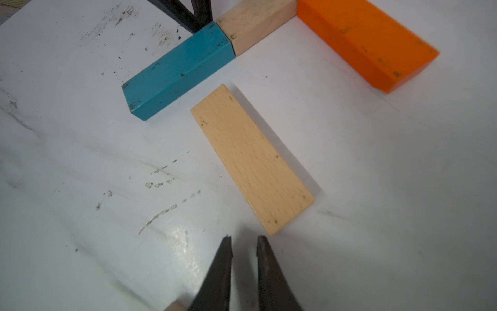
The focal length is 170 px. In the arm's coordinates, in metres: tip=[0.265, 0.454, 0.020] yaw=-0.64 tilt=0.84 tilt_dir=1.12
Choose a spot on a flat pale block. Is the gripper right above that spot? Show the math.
Flat pale block: pixel (252, 158)
Where the gripper would land: (245, 247)
Gap right in the picture ≈ 0.007 m
Gap up in the picture ≈ 0.045 m
Picture right, in the arm's axes = (cos(yaw), sin(yaw)) = (cos(-0.64), sin(-0.64)) = (0.802, -0.597)
Picture up, in the arm's axes = (-sin(yaw), cos(yaw)) = (0.597, 0.802)
Move = gap right · picture right + gap up · picture up = 0.007 · (0.802, -0.597) + 0.045 · (0.597, 0.802) = (0.032, 0.032) m
Target = tip + move = (0.265, 0.454) + (0.032, 0.032) = (0.297, 0.486) m
Length of the move = √(0.032² + 0.032²) = 0.045 m
Lined up (within 0.02 m)? 0.045 ≥ 0.02, so no
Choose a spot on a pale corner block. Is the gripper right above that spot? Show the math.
Pale corner block: pixel (255, 21)
Where the gripper would land: (245, 247)
Gap right in the picture ≈ 0.010 m
Gap up in the picture ≈ 0.140 m
Picture right, in the arm's axes = (cos(yaw), sin(yaw)) = (cos(-0.64), sin(-0.64)) = (0.802, -0.597)
Picture up, in the arm's axes = (-sin(yaw), cos(yaw)) = (0.597, 0.802)
Move = gap right · picture right + gap up · picture up = 0.010 · (0.802, -0.597) + 0.140 · (0.597, 0.802) = (0.092, 0.106) m
Target = tip + move = (0.265, 0.454) + (0.092, 0.106) = (0.357, 0.560) m
Length of the move = √(0.092² + 0.106²) = 0.140 m
Lined up (within 0.02 m)? 0.140 ≥ 0.02, so no
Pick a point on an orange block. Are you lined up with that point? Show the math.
Orange block: pixel (368, 43)
Where the gripper would land: (245, 247)
Gap right in the picture ≈ 0.079 m
Gap up in the picture ≈ 0.109 m
Picture right, in the arm's axes = (cos(yaw), sin(yaw)) = (cos(-0.64), sin(-0.64)) = (0.802, -0.597)
Picture up, in the arm's axes = (-sin(yaw), cos(yaw)) = (0.597, 0.802)
Move = gap right · picture right + gap up · picture up = 0.079 · (0.802, -0.597) + 0.109 · (0.597, 0.802) = (0.128, 0.040) m
Target = tip + move = (0.265, 0.454) + (0.128, 0.040) = (0.393, 0.494) m
Length of the move = √(0.128² + 0.040²) = 0.134 m
Lined up (within 0.02 m)? 0.134 ≥ 0.02, so no
